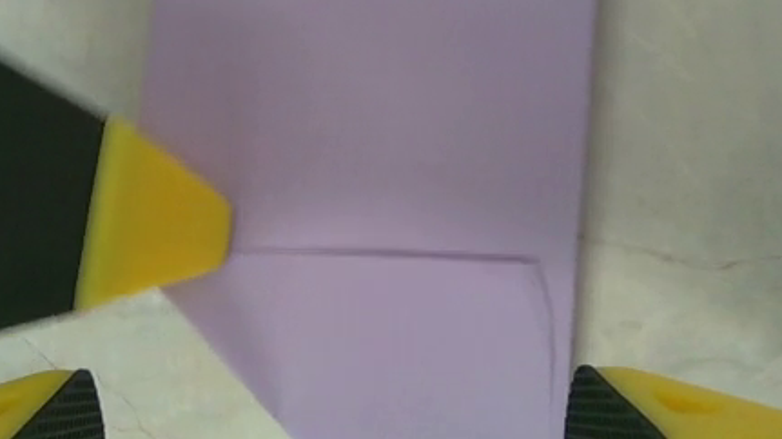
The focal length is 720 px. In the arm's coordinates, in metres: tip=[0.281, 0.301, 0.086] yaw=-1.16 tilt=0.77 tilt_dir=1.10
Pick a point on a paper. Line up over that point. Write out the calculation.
Paper: pixel (369, 66)
Going straight down, the gripper lands at: (516, 324)
Error right in the image ≈ -0.036 m
Error up in the image ≈ 0.064 m
Image right, in the arm's axes = (cos(yaw), sin(yaw)) = (cos(-1.16), sin(-1.16)) = (0.399, -0.917)
Image up, in the arm's axes = (-sin(yaw), cos(yaw)) = (0.917, 0.399)
Move = error right × image right + error up × image up = -0.036 × (0.399, -0.917) + 0.064 × (0.917, 0.399) = (0.044, 0.059) m
Goal = tip + move = (0.281, 0.301) + (0.044, 0.059) = (0.325, 0.360) m
Distance to move = √(0.044² + 0.059²) = 0.074 m
Lined up before moving (within 0.02 m)? 0.074 ≥ 0.02, so no
